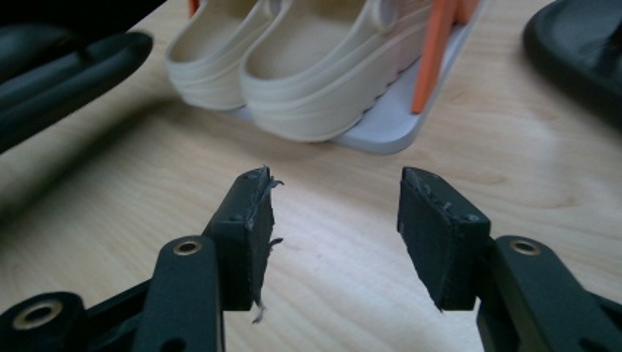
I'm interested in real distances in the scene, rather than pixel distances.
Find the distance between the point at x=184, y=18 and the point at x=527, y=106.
0.453 metres
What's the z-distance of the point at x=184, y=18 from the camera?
0.463 metres
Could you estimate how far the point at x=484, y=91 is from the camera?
0.228 metres
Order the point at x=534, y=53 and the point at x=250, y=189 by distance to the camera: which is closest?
the point at x=250, y=189
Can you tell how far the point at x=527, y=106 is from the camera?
0.211 metres
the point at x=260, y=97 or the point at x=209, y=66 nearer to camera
the point at x=260, y=97
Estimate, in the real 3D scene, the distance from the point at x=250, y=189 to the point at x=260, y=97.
0.128 metres
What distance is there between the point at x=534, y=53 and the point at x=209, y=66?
0.232 metres
